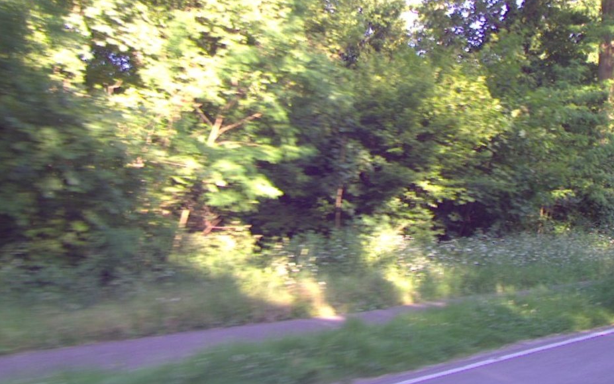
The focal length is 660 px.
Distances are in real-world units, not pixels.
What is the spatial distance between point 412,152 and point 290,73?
12.6ft

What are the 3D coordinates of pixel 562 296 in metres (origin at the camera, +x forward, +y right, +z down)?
(11.08, 4.24, 1.68)

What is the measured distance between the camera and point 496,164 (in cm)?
1842

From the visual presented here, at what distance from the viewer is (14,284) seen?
9.48 m

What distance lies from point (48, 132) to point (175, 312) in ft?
9.94

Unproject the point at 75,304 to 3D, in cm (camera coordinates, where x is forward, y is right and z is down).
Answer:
(922, -331, 154)

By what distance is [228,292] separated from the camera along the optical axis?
9.99m

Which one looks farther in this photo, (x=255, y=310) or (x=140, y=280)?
(x=140, y=280)

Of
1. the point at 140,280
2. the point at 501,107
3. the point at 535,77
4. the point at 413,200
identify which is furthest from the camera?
the point at 535,77

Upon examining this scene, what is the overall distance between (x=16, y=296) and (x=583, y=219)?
62.7 feet

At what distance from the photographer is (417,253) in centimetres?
1419

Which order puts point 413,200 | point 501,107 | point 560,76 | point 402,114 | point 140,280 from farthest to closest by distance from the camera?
point 560,76 → point 501,107 → point 413,200 → point 402,114 → point 140,280

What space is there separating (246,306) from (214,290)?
2.12 ft

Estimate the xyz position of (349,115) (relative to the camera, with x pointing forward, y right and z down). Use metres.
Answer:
(14.22, 0.89, -1.57)

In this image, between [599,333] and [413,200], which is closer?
[599,333]

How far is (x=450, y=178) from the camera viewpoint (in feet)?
51.7

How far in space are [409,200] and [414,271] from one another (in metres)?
2.94

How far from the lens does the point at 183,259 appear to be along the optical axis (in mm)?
12508

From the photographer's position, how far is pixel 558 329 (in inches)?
361

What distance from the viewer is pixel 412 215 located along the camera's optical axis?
1682 cm

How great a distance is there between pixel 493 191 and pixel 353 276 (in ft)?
21.0

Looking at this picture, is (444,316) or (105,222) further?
(105,222)

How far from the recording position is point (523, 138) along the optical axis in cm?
1786
